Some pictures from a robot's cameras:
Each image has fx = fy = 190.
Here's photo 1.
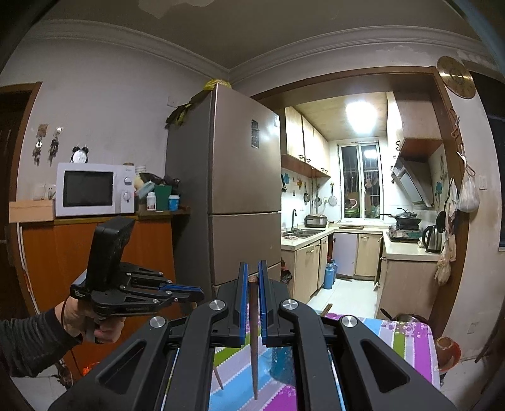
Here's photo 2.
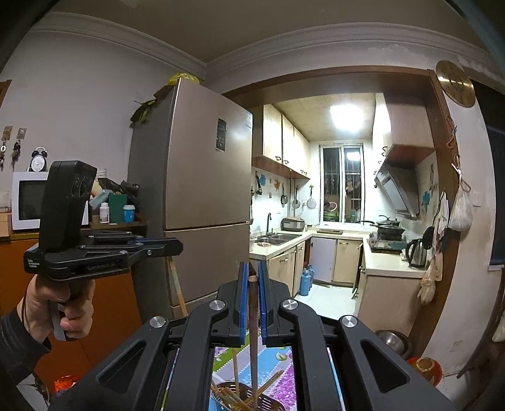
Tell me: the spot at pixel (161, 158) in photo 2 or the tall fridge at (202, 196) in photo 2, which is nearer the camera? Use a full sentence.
Looking at the spot at pixel (161, 158) in photo 2 and the tall fridge at (202, 196) in photo 2, the camera sits closer to the spot at pixel (161, 158) in photo 2.

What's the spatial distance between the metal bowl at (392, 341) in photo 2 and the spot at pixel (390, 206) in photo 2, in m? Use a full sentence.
The metal bowl at (392, 341) in photo 2 and the spot at pixel (390, 206) in photo 2 are 2.13 meters apart.

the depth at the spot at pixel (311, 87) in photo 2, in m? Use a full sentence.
From the lens, the spot at pixel (311, 87) in photo 2 is about 1.13 meters away.

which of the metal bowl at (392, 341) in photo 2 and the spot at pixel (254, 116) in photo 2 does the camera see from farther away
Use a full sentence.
Of the two, the metal bowl at (392, 341) in photo 2 and the spot at pixel (254, 116) in photo 2, the farther is the spot at pixel (254, 116) in photo 2.

